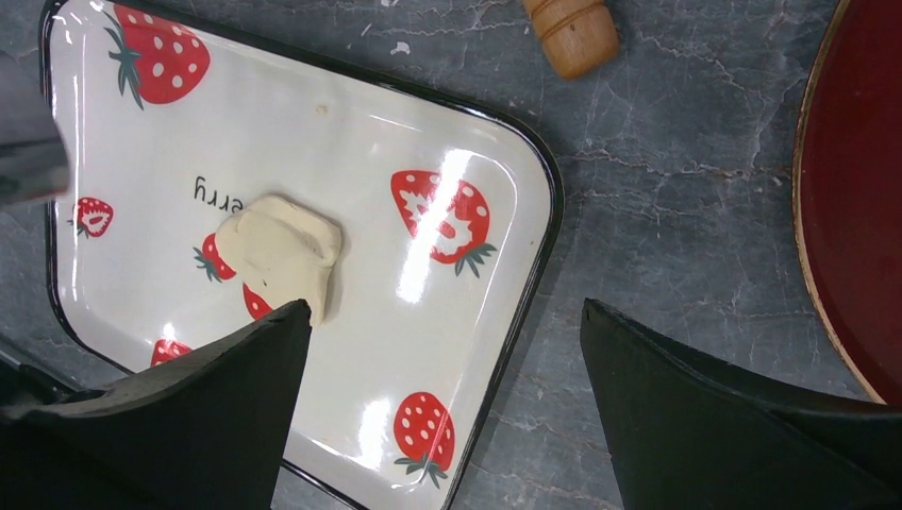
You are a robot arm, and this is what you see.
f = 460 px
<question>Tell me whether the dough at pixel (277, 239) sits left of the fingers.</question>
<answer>yes</answer>
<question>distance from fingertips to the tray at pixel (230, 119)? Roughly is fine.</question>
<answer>About 21 centimeters from the tray at pixel (230, 119).</answer>
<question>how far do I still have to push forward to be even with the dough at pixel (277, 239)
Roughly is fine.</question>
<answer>10 centimeters or so.</answer>
